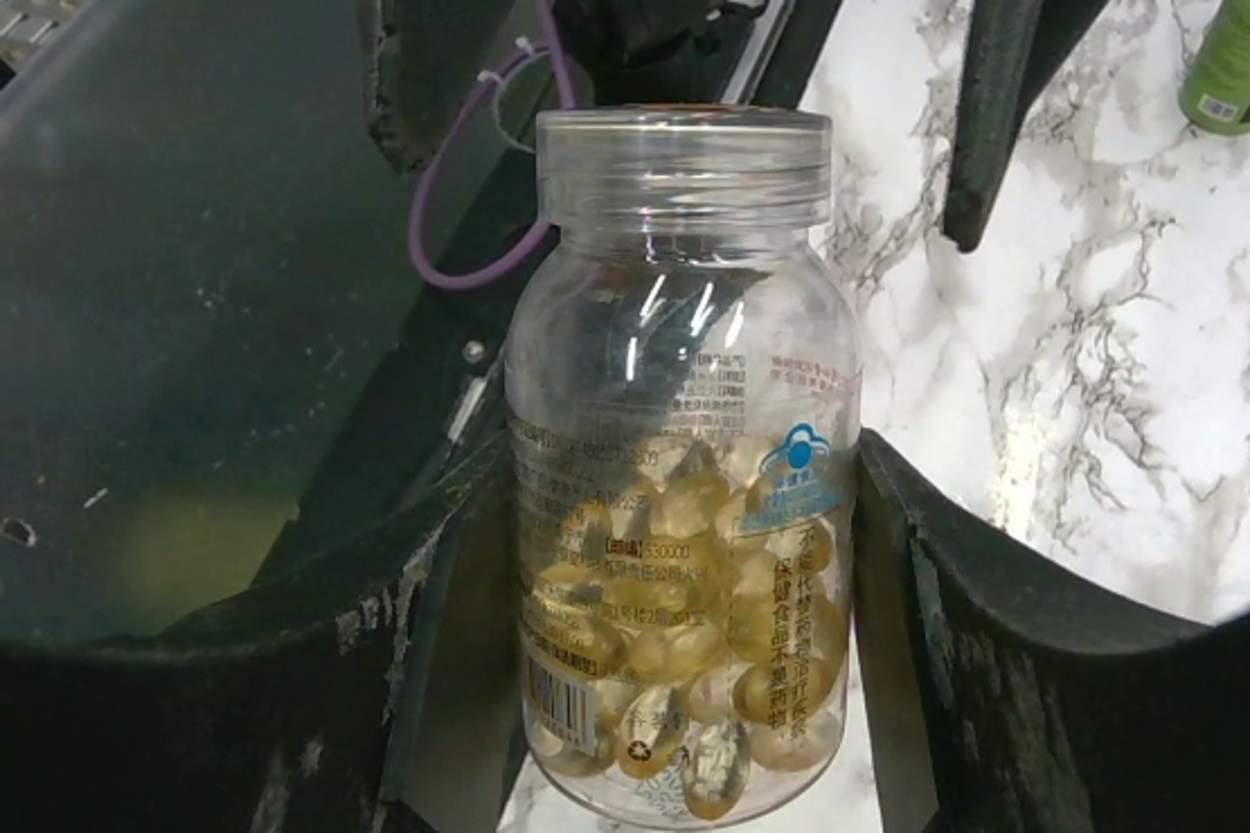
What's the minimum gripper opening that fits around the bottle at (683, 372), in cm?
4.5 centimetres

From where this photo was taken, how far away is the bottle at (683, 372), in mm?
104 millimetres

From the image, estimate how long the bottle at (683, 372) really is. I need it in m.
0.092 metres

